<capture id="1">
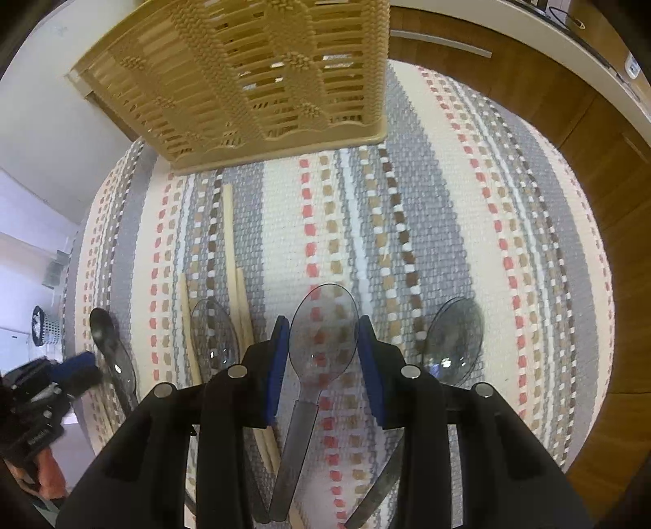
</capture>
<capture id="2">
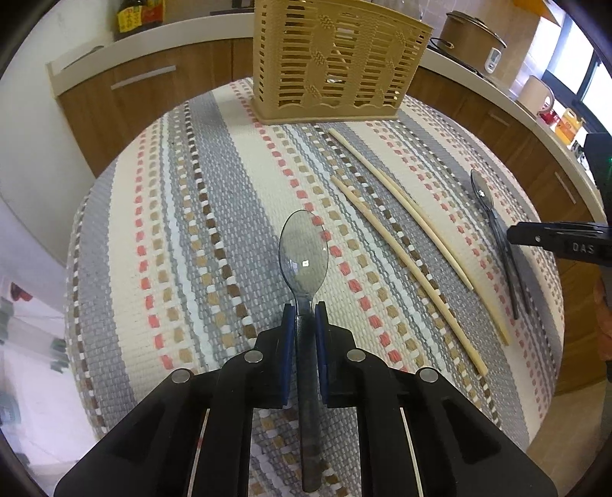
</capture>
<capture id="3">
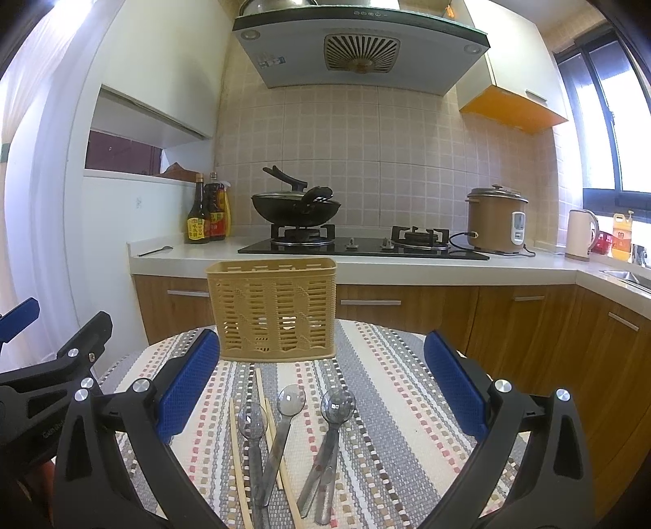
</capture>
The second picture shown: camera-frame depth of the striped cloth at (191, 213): 0.153 m.
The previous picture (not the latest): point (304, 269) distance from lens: 0.142 m.
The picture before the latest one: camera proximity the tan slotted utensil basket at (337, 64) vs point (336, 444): Point (336, 444).
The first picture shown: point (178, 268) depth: 0.160 m.
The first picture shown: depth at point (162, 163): 0.196 m.
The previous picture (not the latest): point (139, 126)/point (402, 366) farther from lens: Point (139, 126).
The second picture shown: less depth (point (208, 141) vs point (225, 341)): Point (225, 341).
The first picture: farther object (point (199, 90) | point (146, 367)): Point (146, 367).
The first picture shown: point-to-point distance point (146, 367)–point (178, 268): 0.083 m.
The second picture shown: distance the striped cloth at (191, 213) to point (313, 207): 0.089 m.
